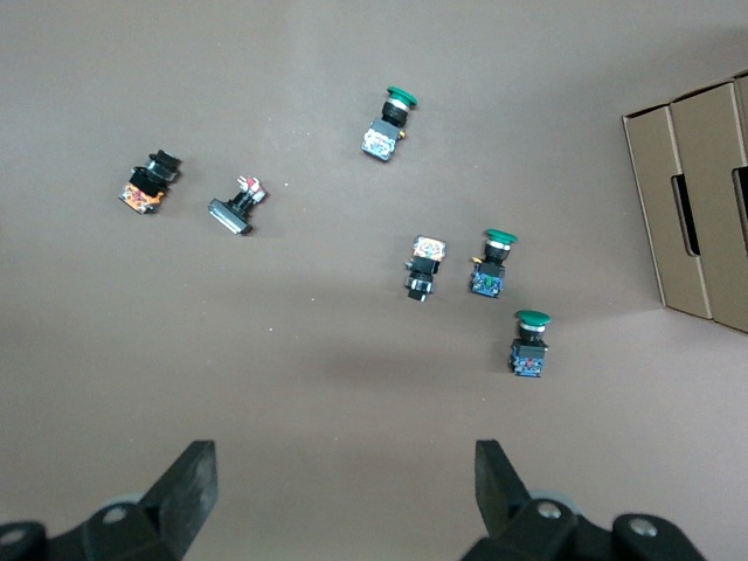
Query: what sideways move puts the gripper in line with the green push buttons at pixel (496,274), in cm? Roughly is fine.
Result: Right 16 cm.
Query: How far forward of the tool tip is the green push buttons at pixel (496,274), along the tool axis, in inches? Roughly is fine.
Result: Around 15 in.
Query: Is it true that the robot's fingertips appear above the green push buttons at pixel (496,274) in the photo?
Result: No.
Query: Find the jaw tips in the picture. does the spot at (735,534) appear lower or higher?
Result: Lower.
